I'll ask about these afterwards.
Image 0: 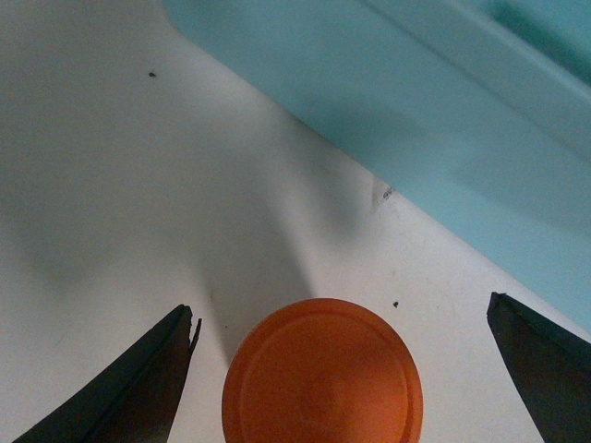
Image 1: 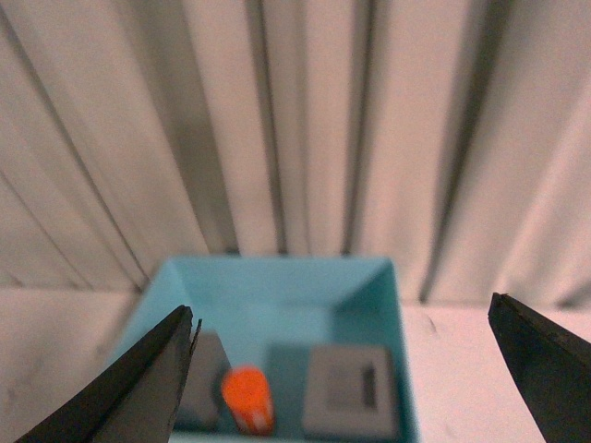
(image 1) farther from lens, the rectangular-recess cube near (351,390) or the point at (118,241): the point at (118,241)
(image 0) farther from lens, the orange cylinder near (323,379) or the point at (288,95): the point at (288,95)
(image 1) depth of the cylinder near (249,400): 34.6 centimetres
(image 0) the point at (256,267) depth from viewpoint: 16.8 centimetres
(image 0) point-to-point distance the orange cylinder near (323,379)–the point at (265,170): 11.7 centimetres
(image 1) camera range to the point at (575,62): 29.1 centimetres
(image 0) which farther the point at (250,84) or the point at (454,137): the point at (250,84)
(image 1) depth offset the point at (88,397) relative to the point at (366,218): -36.2 centimetres
